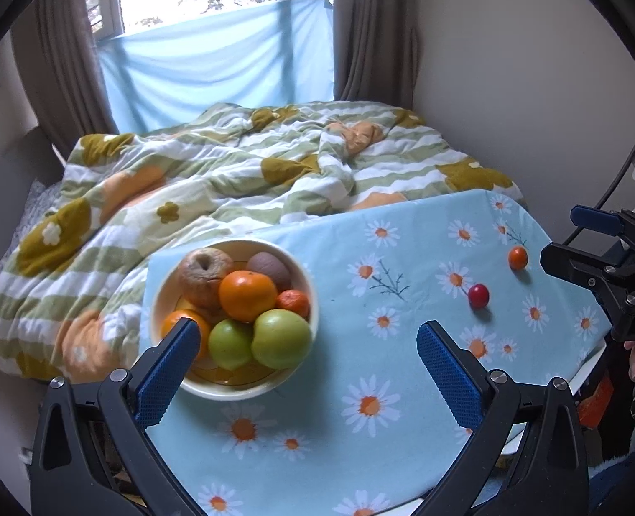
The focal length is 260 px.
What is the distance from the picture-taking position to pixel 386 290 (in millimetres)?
318

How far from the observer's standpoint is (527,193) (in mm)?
710

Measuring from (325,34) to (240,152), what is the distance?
0.99m

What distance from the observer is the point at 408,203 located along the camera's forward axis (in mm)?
419

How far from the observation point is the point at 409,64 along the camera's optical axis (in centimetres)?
104.1

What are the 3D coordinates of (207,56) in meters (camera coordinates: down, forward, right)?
(-1.058, 0.956, -0.576)

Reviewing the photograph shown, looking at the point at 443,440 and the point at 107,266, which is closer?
the point at 443,440

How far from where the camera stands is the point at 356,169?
80.5cm

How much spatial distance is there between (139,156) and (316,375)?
33.05 inches

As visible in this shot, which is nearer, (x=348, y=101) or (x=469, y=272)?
(x=469, y=272)

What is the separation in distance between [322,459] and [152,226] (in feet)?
2.18

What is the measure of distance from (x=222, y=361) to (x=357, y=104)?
129.8cm

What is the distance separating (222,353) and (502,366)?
1.080 feet

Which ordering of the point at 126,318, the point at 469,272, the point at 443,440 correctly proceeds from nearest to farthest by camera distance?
the point at 443,440
the point at 469,272
the point at 126,318

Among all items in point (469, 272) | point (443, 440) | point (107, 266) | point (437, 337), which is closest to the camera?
point (437, 337)

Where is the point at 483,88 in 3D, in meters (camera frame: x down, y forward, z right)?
(-0.685, 0.722, 0.692)

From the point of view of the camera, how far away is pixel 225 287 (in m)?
0.23

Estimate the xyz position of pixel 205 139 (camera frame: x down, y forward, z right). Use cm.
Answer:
(-42.5, 79.3, -40.1)

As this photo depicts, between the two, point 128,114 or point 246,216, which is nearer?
point 246,216

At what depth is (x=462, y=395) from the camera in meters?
0.07

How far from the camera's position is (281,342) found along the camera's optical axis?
0.20 metres

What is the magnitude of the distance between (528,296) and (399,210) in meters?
0.26

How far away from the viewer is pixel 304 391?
0.803ft
